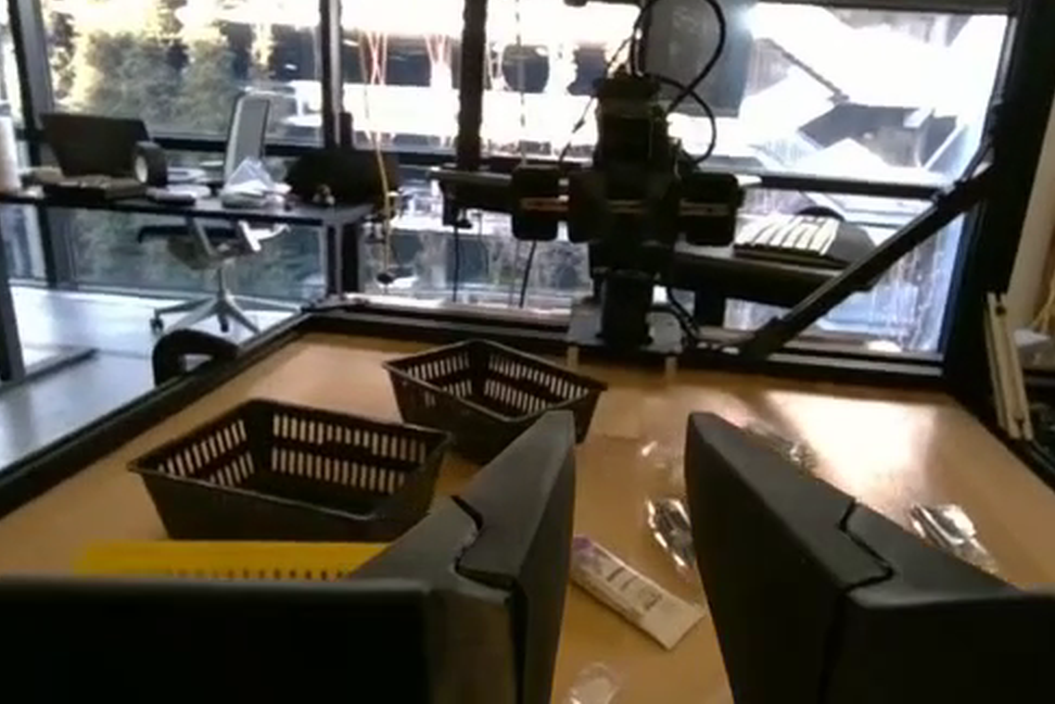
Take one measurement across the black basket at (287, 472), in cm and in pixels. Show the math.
Real size ≈ 16.8 cm
Edges: (131, 467), (437, 474)
Size in pixels = √((437 − 131)² + (474 − 467)²) = 306 px
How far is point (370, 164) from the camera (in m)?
2.285
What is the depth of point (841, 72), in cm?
276.6
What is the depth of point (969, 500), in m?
0.518
